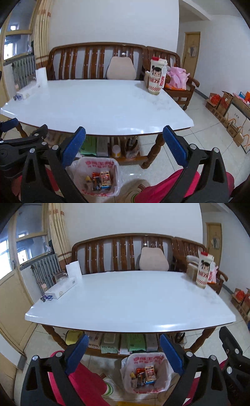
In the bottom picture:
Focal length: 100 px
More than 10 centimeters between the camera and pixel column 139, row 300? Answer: Yes.
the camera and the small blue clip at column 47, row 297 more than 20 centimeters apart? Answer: Yes.
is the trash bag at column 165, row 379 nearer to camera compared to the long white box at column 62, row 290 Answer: Yes.
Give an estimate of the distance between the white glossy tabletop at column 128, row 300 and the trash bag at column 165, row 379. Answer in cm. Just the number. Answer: 42.5
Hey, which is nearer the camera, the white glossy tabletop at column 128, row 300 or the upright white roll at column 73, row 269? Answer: white glossy tabletop
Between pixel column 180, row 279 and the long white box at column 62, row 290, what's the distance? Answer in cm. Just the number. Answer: 65.0
